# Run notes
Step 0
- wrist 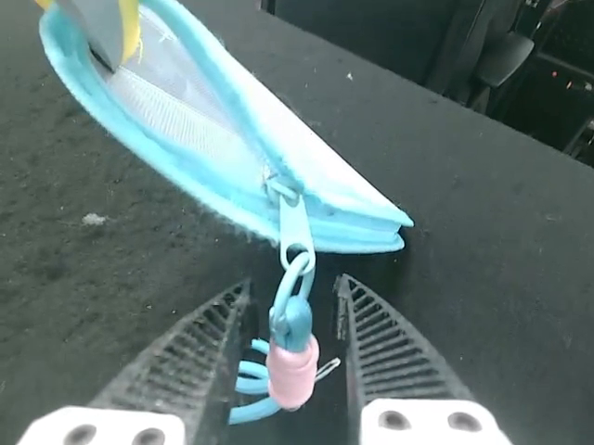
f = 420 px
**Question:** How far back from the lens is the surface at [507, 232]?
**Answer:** 299 millimetres

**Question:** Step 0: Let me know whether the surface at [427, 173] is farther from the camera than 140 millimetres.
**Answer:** yes

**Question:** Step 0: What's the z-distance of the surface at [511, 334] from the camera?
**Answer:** 248 millimetres

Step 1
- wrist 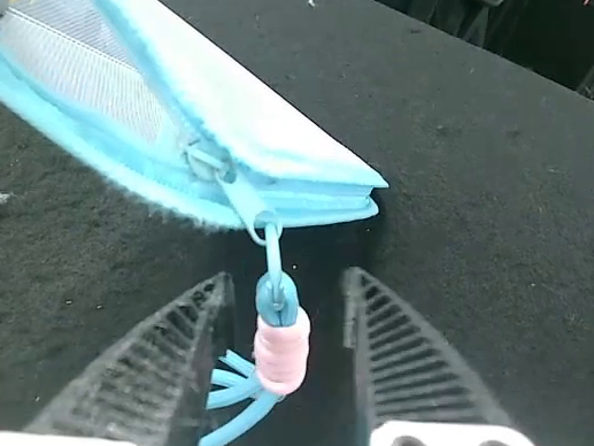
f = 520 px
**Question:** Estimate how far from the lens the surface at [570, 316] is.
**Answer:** 270 millimetres

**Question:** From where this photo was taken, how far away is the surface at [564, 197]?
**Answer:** 318 millimetres

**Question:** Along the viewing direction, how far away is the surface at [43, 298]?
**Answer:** 227 millimetres

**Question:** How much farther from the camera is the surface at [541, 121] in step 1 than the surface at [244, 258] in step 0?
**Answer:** 102 millimetres

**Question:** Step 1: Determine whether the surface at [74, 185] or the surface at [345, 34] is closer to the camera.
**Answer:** the surface at [74, 185]

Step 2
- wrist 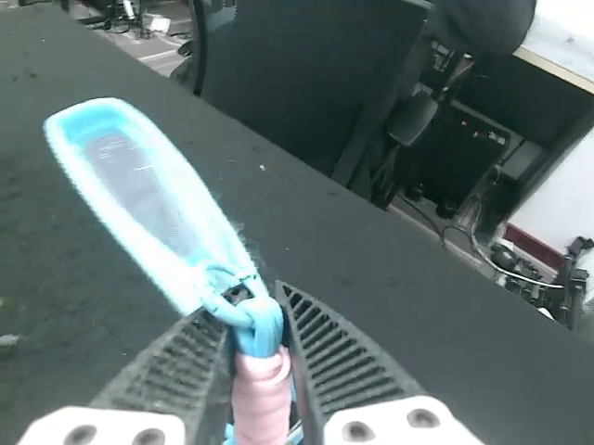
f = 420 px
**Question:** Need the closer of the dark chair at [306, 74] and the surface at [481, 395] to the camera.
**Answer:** the surface at [481, 395]

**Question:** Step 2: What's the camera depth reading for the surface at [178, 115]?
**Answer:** 495 millimetres

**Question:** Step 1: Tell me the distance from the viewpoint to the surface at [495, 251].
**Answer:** 285 millimetres

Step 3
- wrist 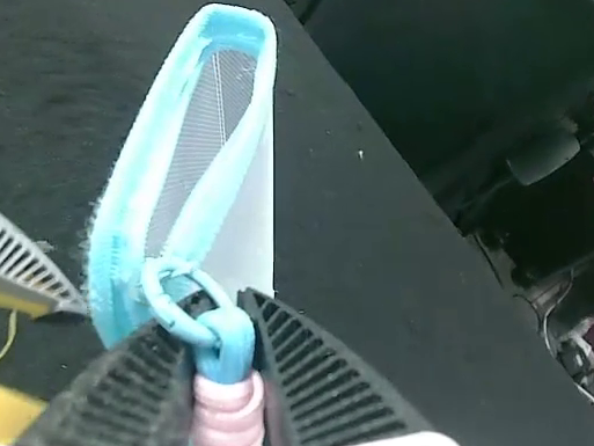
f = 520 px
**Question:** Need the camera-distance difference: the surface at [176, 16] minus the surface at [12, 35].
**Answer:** 97 millimetres

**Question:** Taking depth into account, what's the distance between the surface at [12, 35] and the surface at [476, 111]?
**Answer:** 527 millimetres

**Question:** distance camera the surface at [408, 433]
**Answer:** 86 millimetres

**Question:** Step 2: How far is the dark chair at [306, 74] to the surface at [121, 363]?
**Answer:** 528 millimetres

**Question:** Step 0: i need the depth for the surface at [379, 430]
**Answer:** 77 millimetres

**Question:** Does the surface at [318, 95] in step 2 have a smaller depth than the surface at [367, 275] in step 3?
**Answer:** no

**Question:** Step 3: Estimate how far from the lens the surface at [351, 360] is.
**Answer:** 102 millimetres

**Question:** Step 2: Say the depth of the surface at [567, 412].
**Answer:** 364 millimetres

